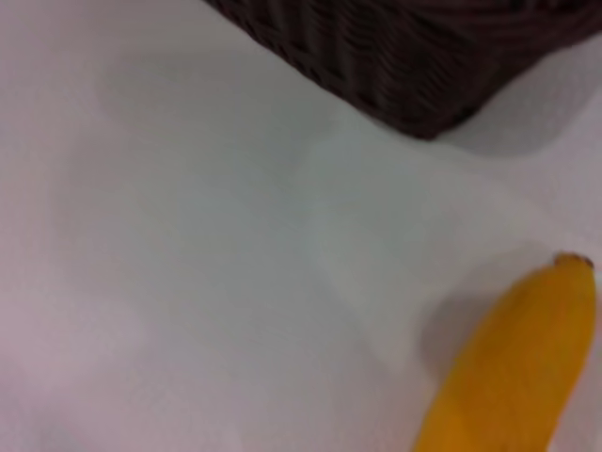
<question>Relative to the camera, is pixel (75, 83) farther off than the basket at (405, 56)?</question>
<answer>Yes</answer>
